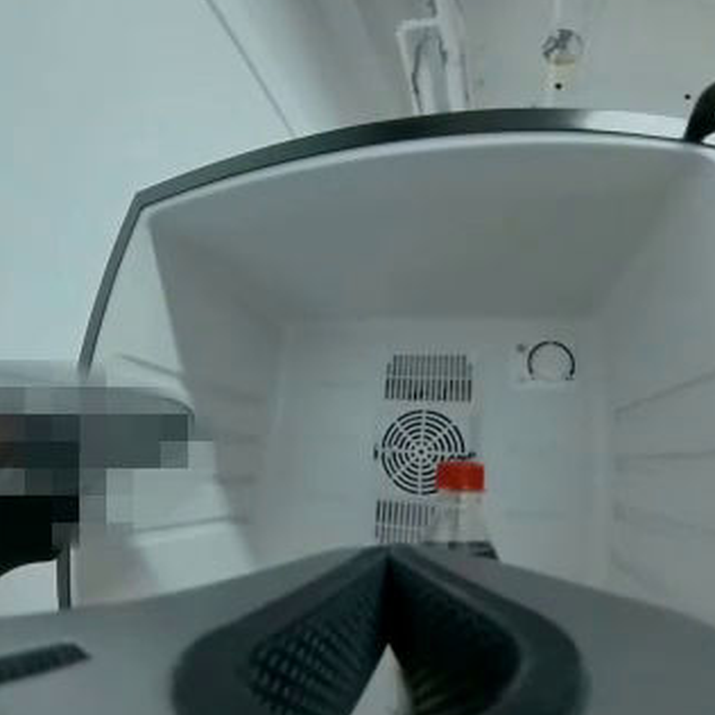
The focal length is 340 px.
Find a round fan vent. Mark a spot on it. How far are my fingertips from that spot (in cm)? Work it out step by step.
Where the fingertips would meet: pixel (361, 535), depth ≈ 10.7 cm
Round fan vent: pixel (424, 437), depth ≈ 33.2 cm
Ahead = object depth - fingertip depth = 33.2 - 10.7 = 22.5 cm
Right of the fingertips ≈ 4.8 cm
Down from the fingertips ≈ 0.9 cm
Distance = √(ahead² + right² + down²) = √(22.5² + 4.8² + 0.9²) = 23.0 cm
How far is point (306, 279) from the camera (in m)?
0.30
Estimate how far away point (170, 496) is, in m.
0.24
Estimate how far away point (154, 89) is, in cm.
55.2
